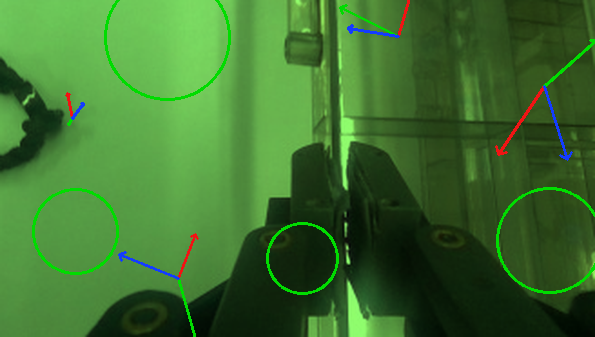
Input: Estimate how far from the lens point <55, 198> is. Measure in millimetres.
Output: 176 mm
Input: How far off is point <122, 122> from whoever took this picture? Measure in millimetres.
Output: 187 mm
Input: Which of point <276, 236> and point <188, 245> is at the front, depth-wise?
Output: point <276, 236>
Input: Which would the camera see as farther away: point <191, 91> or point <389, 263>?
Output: point <191, 91>
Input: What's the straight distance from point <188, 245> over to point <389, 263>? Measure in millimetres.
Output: 126 mm
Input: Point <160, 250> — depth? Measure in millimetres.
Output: 181 mm
